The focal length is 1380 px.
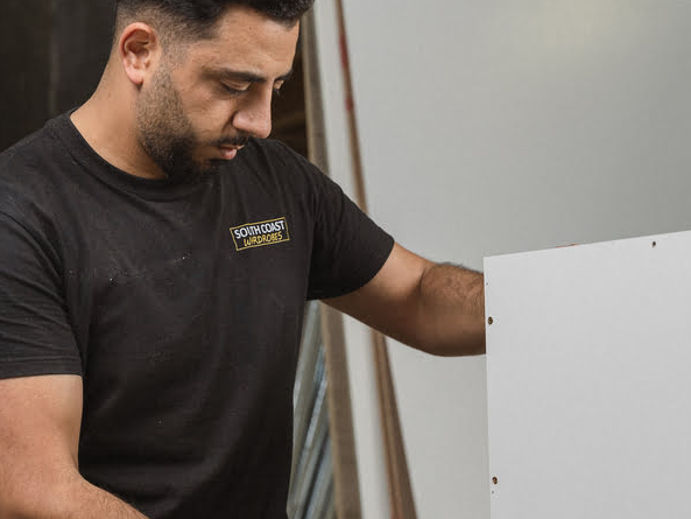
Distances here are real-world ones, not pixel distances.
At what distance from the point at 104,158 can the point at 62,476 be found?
0.46m

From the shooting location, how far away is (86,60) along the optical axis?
18.4ft

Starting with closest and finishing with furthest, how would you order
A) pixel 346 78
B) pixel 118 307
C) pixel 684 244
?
1. pixel 684 244
2. pixel 118 307
3. pixel 346 78

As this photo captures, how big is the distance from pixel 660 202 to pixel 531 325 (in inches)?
76.2

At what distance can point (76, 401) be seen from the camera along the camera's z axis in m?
1.56

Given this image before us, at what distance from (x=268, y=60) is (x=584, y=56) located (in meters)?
1.84

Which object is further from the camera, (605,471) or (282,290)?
(282,290)

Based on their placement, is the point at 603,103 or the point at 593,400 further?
the point at 603,103

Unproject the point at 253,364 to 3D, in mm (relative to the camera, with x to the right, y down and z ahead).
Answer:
(-120, 137, 1800)

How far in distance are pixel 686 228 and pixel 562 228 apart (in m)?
0.39

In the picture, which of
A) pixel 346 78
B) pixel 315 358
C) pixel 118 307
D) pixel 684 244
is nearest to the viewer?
pixel 684 244

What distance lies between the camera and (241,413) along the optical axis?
178 cm

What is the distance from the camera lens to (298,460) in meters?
3.76

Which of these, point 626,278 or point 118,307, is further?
point 118,307

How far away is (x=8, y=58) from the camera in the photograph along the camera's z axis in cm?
633

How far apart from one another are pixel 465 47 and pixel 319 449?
116cm

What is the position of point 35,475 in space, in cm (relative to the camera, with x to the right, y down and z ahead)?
(-33, 23, 149)

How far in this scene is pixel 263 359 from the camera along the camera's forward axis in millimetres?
1808

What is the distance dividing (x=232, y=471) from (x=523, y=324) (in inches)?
18.5

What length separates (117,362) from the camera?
1687 millimetres

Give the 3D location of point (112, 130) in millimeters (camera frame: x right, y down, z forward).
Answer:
(-297, -165, 1768)

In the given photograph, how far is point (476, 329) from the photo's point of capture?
1.93m

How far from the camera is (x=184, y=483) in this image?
1730 millimetres
